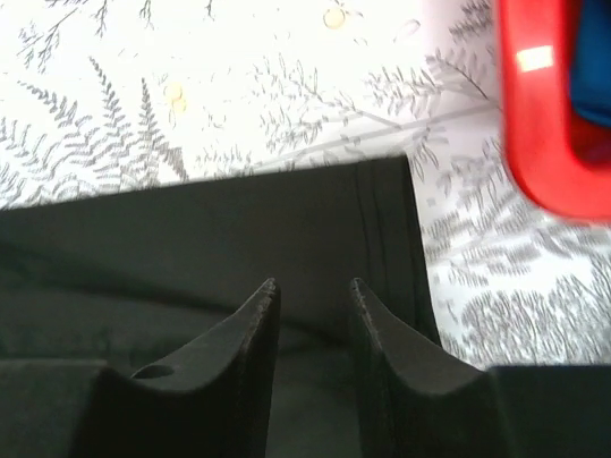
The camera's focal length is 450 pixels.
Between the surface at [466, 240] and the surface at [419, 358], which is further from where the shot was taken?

The surface at [466, 240]

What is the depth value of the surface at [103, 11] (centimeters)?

20.0 cm

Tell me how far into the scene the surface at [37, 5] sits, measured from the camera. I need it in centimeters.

20.7 cm

